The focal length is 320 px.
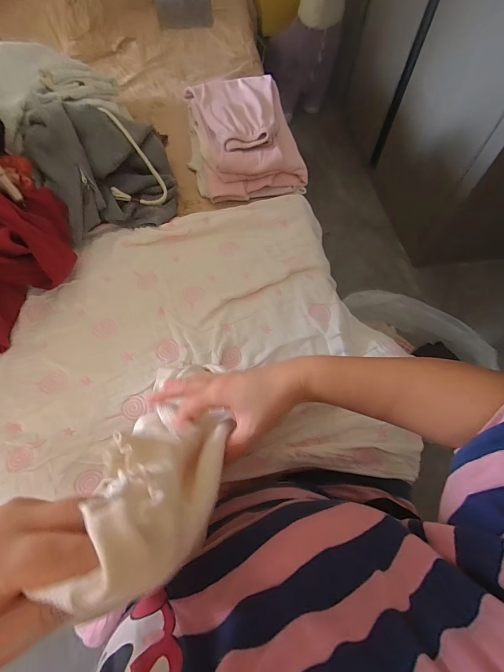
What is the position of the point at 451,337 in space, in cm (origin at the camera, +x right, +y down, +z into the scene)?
(50.8, 0.4, 82.4)

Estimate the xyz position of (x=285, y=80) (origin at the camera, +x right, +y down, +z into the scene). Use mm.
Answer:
(145, -1103, 1393)

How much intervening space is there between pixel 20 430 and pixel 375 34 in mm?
1552

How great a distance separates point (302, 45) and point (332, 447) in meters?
1.553

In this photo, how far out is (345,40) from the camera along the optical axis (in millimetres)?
1285

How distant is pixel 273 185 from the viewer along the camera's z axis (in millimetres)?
702

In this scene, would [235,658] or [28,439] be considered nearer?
[235,658]

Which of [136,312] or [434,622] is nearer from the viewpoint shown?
[434,622]

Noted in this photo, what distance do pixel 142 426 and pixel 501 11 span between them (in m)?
1.172

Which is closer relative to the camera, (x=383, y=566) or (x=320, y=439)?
(x=383, y=566)

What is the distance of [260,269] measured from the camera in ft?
2.046

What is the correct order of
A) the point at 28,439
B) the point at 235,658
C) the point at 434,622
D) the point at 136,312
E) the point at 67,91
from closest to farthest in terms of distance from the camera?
the point at 434,622 → the point at 235,658 → the point at 28,439 → the point at 136,312 → the point at 67,91

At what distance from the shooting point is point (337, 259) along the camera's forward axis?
137.7 centimetres

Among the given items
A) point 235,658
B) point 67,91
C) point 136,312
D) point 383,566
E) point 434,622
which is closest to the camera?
point 434,622

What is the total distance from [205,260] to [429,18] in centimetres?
102.4

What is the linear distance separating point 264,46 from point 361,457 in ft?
5.475

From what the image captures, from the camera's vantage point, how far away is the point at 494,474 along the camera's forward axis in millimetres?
231

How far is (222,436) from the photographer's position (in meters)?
0.305

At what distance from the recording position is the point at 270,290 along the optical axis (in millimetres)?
601

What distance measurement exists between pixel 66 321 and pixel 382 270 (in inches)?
42.64

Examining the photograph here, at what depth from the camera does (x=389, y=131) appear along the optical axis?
1.177 metres

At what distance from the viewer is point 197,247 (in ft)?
2.105

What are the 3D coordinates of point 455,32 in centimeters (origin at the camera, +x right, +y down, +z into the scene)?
(54.9, -82.0, 87.2)
